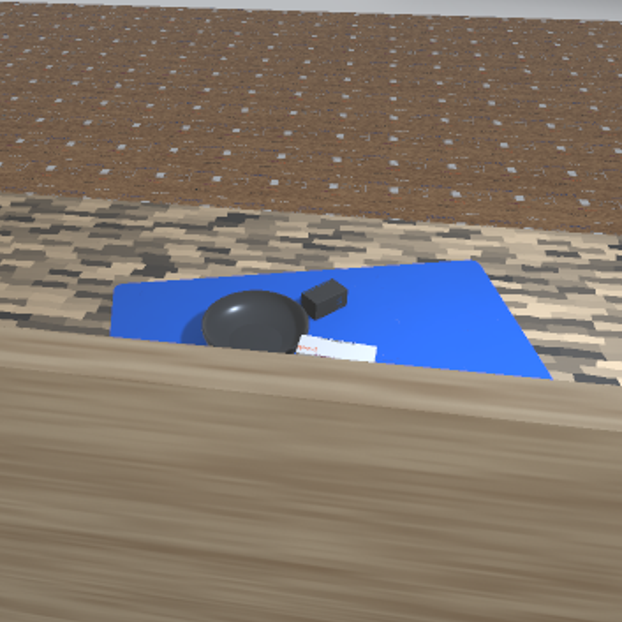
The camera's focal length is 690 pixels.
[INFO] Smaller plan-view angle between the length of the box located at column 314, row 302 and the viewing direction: 49°
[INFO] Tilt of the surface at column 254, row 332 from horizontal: 1°
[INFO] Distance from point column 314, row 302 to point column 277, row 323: 6 centimeters
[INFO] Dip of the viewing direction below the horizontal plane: 38°
